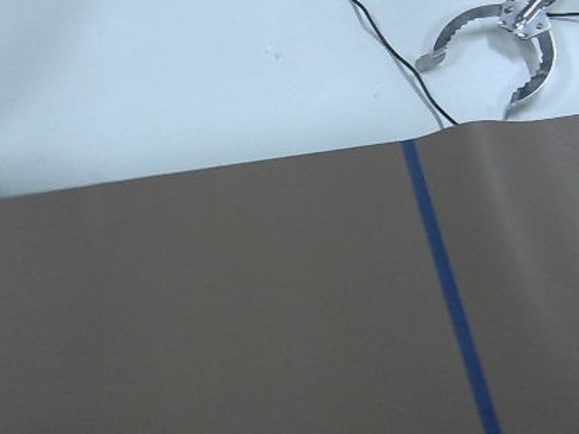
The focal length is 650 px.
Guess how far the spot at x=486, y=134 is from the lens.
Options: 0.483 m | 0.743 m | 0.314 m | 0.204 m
0.483 m
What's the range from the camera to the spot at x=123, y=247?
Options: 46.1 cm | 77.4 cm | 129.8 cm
46.1 cm
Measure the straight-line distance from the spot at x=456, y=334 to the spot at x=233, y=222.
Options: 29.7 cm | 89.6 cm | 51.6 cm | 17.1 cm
17.1 cm
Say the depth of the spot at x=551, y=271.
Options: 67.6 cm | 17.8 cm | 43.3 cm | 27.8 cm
43.3 cm
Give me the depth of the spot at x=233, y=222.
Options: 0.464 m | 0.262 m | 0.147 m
0.464 m
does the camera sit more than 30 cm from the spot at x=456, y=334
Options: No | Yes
Yes
